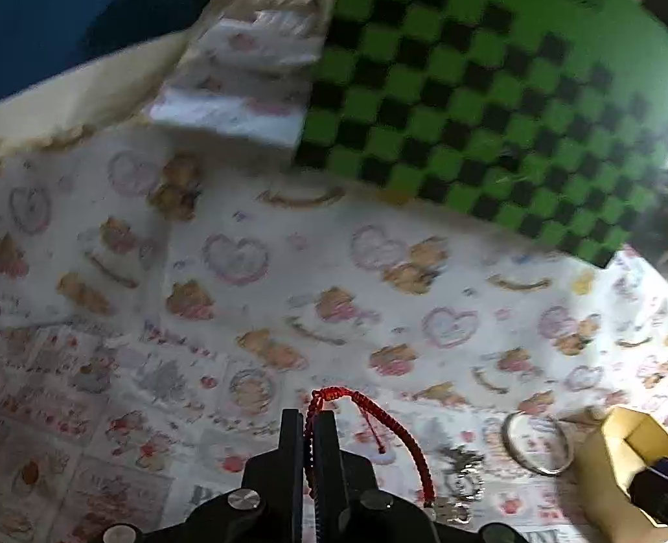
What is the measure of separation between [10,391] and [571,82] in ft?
1.085

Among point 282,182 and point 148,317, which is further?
point 148,317

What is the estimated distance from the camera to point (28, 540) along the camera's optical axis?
109mm

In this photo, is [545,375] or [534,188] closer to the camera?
[534,188]

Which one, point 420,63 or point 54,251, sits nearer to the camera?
point 420,63

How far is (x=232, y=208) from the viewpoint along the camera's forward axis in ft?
0.632

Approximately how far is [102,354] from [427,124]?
0.221 meters

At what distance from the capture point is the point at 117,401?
190mm

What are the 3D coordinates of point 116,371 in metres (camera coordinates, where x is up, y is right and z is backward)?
(-0.058, -0.130, -0.207)

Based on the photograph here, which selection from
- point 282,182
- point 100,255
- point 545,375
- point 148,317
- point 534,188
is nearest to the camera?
point 534,188

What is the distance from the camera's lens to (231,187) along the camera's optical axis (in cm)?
18.7

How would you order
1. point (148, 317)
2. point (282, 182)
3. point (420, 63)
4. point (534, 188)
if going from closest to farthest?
point (420, 63) → point (534, 188) → point (282, 182) → point (148, 317)

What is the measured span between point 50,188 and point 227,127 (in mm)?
107

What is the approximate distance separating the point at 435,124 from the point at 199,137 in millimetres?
107

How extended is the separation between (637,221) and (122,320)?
0.310 metres

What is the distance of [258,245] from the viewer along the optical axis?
204 millimetres

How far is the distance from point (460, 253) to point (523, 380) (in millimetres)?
122

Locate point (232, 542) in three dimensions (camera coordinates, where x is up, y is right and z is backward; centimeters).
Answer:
(-5.1, -1.9, -6.1)

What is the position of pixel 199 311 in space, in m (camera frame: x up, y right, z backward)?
(-0.023, -0.080, -0.227)

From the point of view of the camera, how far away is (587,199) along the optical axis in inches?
6.29

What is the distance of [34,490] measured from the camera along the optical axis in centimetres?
13.1

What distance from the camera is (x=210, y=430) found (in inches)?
7.66

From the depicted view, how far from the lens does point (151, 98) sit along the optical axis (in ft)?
0.500
